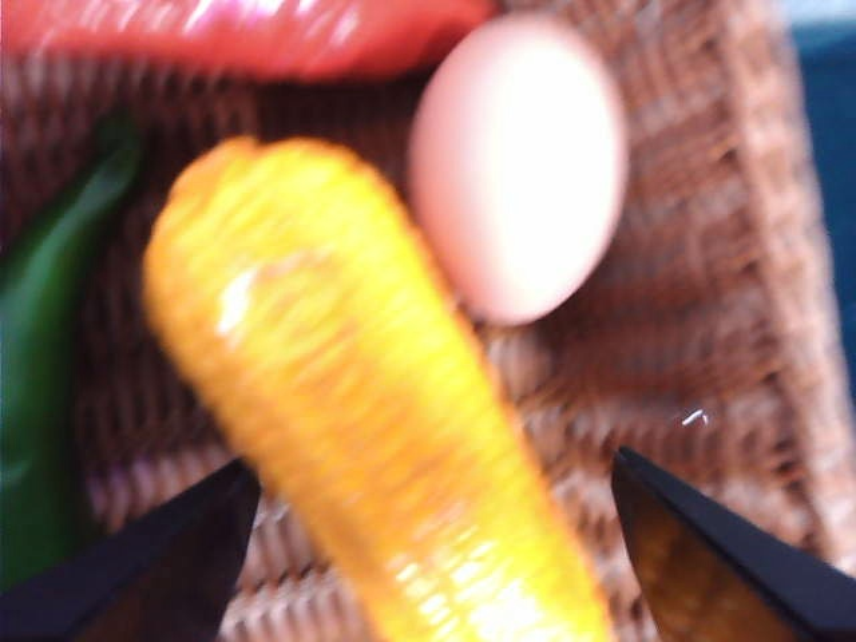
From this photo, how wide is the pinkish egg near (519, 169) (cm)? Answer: 4.7 centimetres
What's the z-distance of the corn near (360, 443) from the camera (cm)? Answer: 10.3 centimetres
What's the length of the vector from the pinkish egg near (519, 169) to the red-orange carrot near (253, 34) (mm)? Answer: 57 millimetres
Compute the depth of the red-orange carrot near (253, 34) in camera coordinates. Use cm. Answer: 11.6 centimetres
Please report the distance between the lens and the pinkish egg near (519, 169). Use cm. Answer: 11.9 centimetres
